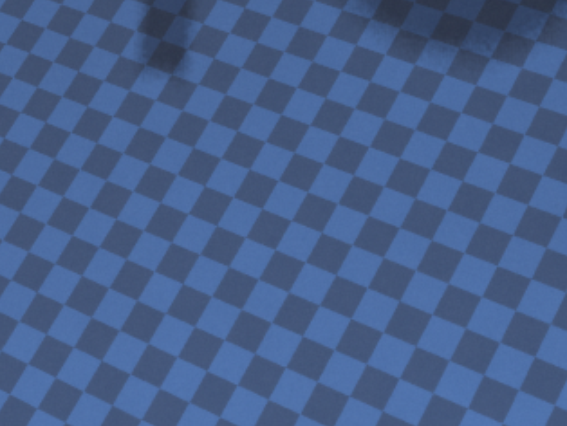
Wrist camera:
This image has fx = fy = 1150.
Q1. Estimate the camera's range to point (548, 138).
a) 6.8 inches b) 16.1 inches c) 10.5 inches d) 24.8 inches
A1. c) 10.5 inches

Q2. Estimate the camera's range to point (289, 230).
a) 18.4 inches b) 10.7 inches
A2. b) 10.7 inches

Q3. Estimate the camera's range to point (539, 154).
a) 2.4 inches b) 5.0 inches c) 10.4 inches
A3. c) 10.4 inches

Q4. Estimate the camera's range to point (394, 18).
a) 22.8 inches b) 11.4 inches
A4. b) 11.4 inches

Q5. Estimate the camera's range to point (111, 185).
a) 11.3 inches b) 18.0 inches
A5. a) 11.3 inches

